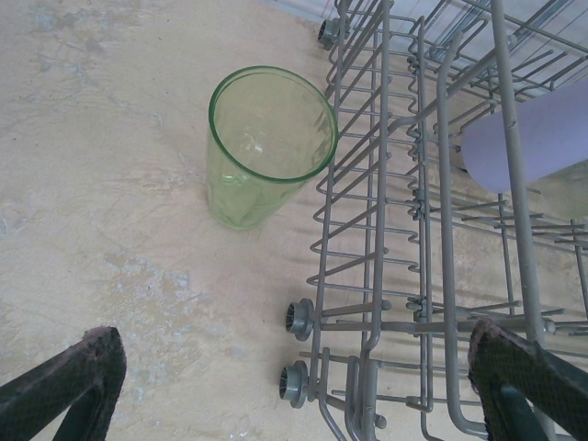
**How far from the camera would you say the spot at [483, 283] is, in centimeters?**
40 cm

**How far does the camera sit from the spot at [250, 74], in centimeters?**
23 cm

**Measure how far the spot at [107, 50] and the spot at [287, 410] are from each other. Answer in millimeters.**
381 mm

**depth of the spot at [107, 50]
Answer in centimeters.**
36 cm

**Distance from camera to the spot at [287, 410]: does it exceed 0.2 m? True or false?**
True

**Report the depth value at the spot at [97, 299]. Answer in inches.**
11 in

